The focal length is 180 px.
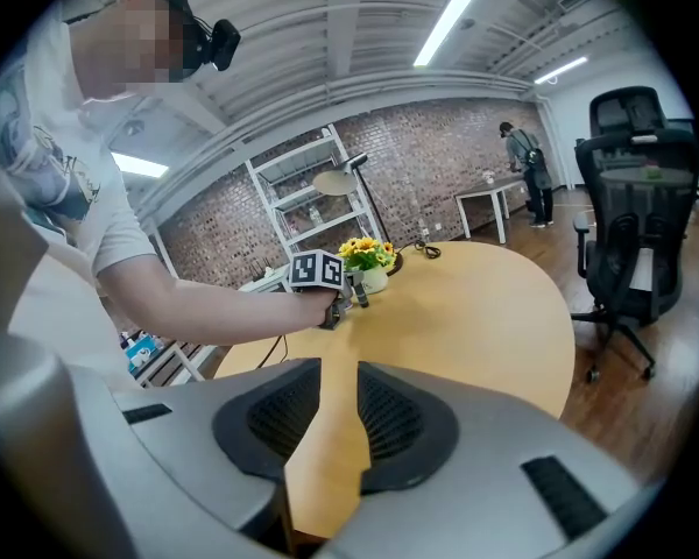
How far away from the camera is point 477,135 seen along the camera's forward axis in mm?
2156

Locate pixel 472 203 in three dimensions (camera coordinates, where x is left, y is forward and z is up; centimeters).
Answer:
(-208.6, 249.7, 125.9)

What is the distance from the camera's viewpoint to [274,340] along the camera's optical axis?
523 mm

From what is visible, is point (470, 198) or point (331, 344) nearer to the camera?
point (331, 344)

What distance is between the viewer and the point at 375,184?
2.294 metres

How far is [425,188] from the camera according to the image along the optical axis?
237.0 cm

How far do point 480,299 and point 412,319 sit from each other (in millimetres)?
151

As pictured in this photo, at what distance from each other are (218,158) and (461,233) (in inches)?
157.82

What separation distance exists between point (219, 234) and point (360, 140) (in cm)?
251.6

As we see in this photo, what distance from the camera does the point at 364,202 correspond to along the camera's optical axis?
1762 mm

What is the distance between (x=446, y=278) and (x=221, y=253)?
2.932 m

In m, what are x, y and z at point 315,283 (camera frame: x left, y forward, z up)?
(0.058, 0.292, -0.007)

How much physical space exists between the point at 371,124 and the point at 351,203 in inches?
49.77

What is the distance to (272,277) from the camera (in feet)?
6.148

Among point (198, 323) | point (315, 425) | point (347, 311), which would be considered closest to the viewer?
point (198, 323)

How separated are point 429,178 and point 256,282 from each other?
112.71 inches

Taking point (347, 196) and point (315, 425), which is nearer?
point (315, 425)

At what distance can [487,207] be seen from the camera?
254.2 centimetres

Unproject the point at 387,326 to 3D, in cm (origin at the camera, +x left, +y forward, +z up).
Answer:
(-8.5, 38.5, -10.6)

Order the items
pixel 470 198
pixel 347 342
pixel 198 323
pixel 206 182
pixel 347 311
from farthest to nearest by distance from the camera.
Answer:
pixel 470 198 → pixel 206 182 → pixel 347 311 → pixel 347 342 → pixel 198 323

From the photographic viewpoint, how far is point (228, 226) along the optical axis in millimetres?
2215

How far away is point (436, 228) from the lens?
2.561 m

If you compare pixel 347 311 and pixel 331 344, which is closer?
pixel 331 344
